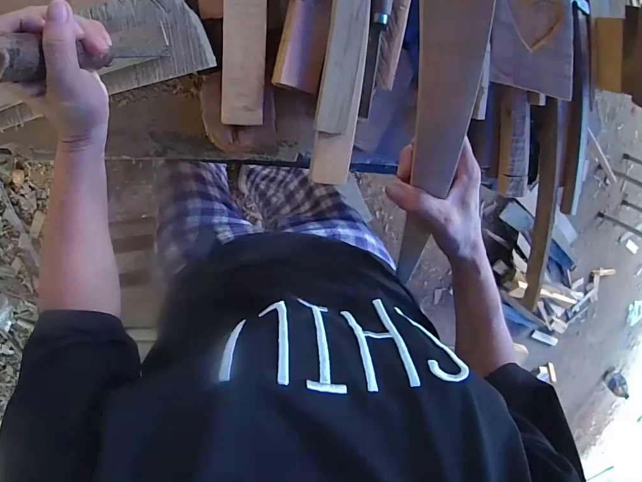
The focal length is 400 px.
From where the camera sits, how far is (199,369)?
221mm

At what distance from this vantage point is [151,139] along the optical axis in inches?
19.00

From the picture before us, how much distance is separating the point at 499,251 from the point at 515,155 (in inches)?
41.69

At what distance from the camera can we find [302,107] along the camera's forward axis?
1.680 feet

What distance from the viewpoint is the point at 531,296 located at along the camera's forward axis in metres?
0.69

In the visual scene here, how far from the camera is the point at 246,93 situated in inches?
17.05

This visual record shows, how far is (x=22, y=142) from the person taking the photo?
1.432ft

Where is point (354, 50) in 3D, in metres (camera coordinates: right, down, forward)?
(0.049, -0.216, 0.424)

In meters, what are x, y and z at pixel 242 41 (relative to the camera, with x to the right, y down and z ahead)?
(-0.083, -0.232, 0.413)

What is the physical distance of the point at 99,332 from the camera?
0.30m

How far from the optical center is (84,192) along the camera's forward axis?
0.26m

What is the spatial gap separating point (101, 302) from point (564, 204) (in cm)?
71.5

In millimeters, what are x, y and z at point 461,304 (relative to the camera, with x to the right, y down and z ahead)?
(150, 67, 392)

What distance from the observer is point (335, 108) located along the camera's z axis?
44.3 centimetres
